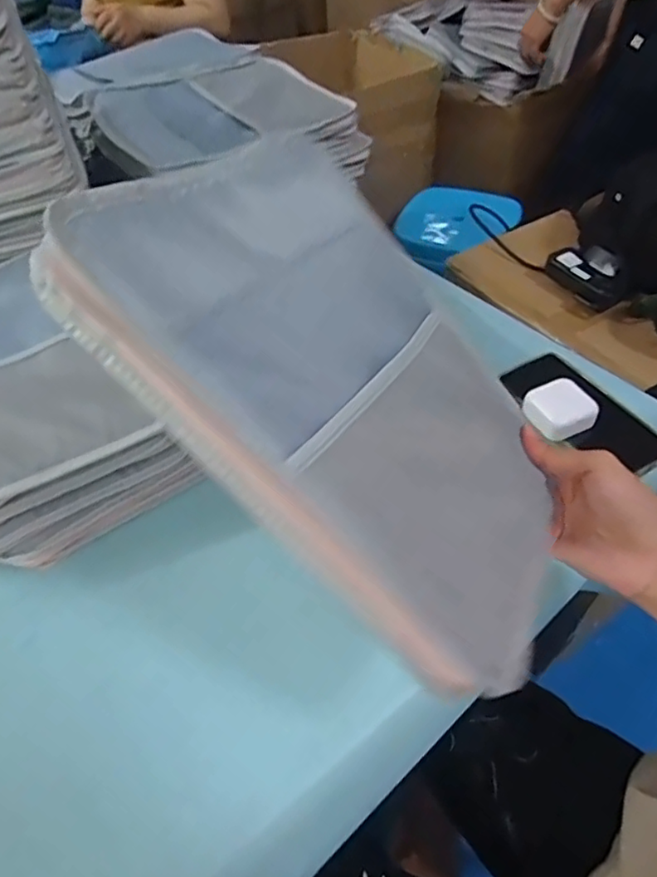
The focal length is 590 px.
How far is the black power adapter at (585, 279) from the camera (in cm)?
75.1
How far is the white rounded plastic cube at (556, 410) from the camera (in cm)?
55.2
